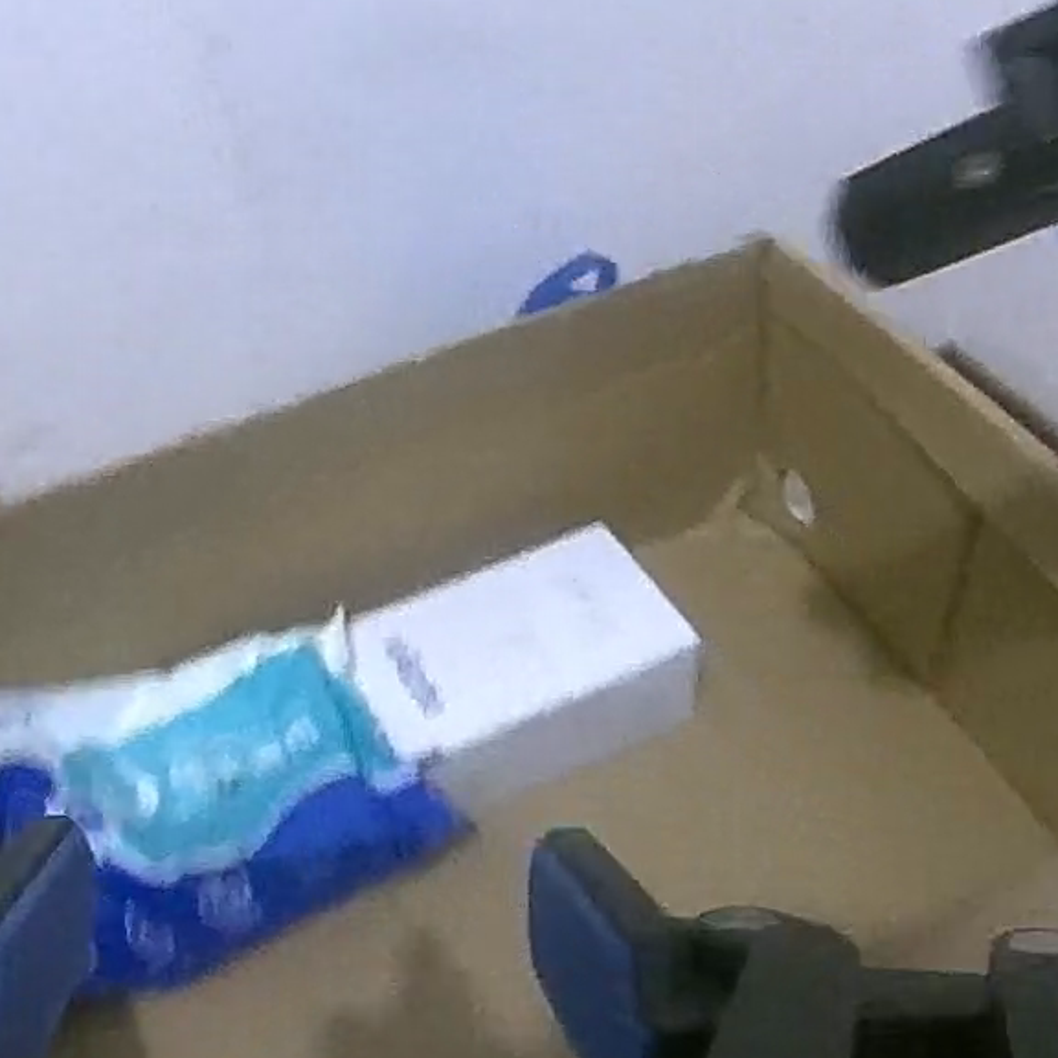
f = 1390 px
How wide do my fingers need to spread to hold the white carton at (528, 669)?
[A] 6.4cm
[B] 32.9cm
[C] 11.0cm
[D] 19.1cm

A

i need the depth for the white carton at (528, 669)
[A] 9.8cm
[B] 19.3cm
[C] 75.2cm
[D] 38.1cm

D

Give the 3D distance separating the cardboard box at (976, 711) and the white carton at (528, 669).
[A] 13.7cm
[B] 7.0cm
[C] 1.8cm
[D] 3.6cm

A

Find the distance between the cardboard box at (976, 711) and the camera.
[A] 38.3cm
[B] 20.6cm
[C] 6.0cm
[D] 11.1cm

A

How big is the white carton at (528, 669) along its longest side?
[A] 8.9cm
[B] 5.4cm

A

